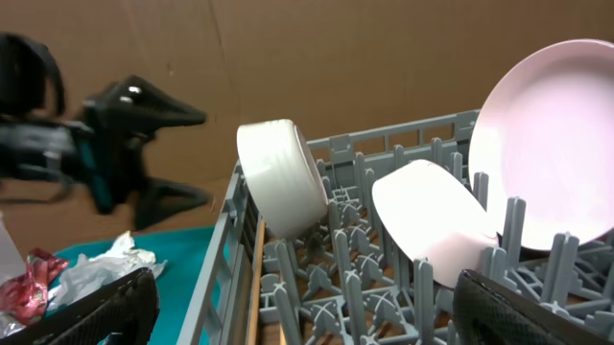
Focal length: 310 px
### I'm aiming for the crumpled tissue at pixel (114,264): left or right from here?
left

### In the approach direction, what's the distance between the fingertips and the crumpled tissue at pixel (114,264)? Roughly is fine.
25cm

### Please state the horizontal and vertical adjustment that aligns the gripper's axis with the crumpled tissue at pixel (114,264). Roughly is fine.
25cm left; 21cm down

